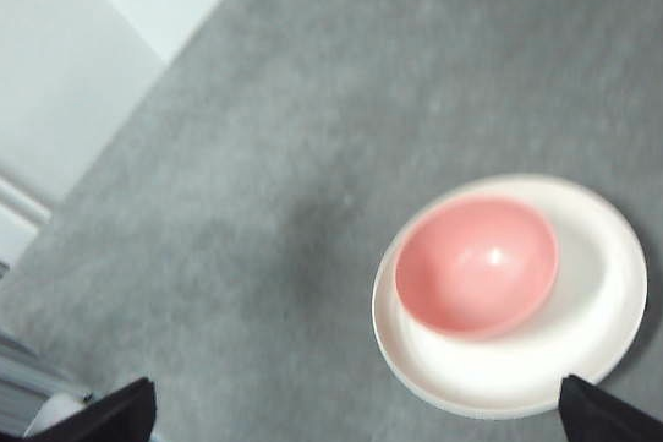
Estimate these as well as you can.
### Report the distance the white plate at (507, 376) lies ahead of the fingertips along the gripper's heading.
9 inches

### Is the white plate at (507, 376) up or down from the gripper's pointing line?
Down

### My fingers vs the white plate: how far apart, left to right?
Right: 4 inches

